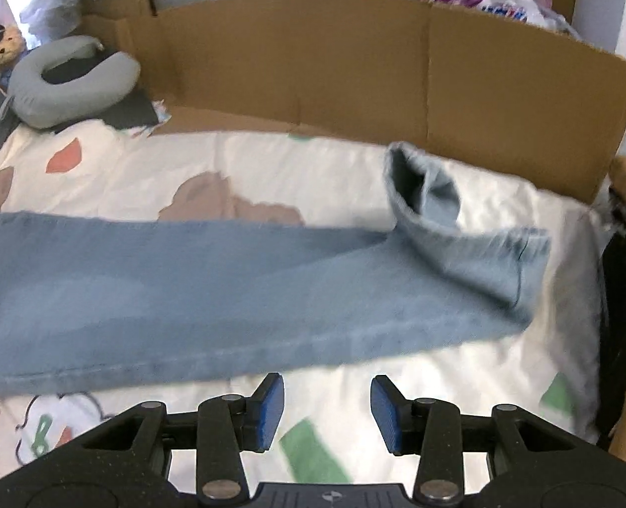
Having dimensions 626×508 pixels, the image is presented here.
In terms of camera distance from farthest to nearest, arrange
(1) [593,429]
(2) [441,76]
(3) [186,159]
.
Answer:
(3) [186,159] → (2) [441,76] → (1) [593,429]

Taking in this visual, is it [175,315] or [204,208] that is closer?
[175,315]

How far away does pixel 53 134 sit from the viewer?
1.780 ft

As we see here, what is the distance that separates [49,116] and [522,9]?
76.3 cm

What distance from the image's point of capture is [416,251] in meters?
0.289

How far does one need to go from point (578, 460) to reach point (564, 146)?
16.43 inches

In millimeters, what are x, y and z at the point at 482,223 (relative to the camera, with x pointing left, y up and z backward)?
(-178, 36, -365)

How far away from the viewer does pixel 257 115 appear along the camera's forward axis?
0.623 metres

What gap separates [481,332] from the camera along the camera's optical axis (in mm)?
274

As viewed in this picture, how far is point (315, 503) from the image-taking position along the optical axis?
5.0cm

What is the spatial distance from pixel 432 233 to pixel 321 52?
0.358 m

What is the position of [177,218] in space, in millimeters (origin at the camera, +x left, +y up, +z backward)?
(161, 45, -423)

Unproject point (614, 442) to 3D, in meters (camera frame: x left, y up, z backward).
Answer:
(-0.192, -0.114, -0.154)

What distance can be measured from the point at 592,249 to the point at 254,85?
55.1 centimetres

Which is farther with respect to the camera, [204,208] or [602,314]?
[204,208]

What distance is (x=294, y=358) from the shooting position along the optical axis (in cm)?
27.7

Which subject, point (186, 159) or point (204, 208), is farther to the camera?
point (186, 159)

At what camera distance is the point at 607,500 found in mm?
38

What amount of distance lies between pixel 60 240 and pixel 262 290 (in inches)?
12.87

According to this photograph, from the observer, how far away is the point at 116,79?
1.918 ft

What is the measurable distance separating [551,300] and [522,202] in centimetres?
12.9

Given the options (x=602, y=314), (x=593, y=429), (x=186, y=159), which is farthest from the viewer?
(x=186, y=159)

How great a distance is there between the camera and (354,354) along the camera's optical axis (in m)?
0.277
